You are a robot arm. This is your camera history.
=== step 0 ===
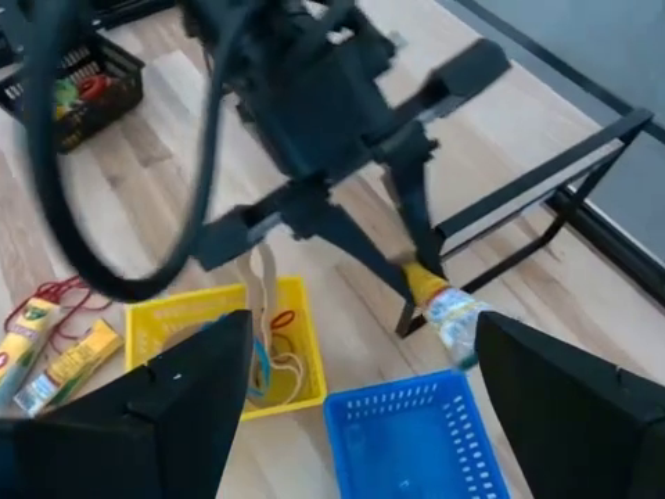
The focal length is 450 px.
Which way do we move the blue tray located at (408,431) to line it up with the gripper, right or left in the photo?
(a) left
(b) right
a

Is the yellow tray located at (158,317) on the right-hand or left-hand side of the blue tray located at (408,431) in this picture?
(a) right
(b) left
b

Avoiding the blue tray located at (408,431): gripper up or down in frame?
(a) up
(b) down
a

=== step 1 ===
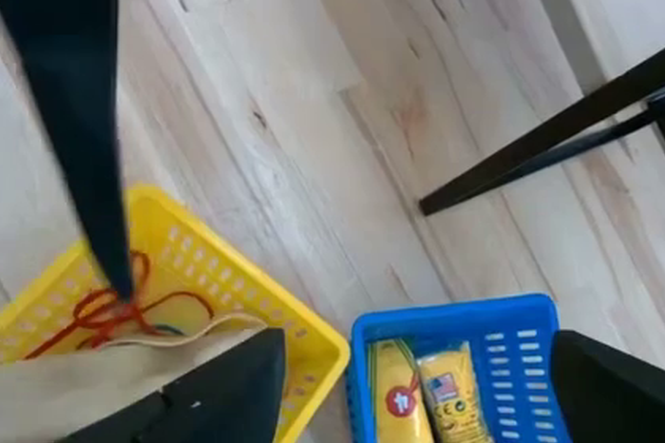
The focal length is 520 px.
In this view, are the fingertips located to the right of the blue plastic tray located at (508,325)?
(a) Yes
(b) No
b

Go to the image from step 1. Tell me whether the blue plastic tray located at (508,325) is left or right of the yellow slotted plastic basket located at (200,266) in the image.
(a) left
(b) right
b

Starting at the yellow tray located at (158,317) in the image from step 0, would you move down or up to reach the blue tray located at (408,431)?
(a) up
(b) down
b

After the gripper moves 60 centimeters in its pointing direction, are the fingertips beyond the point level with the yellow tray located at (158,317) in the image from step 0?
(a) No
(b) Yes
b

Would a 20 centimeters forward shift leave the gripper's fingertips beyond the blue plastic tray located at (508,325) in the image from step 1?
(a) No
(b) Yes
b

